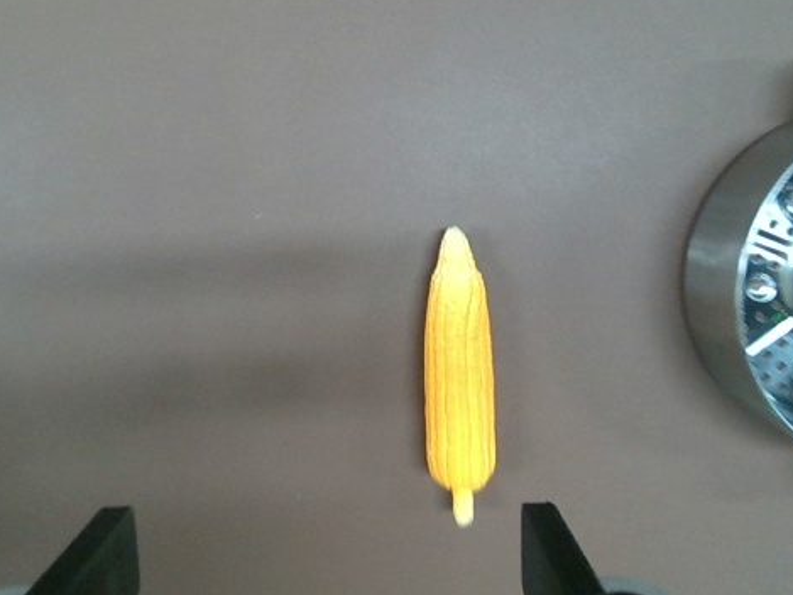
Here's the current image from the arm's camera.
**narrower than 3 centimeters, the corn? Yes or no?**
no

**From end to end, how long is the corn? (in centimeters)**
21.1 centimeters

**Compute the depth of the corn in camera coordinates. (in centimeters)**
44.3 centimeters

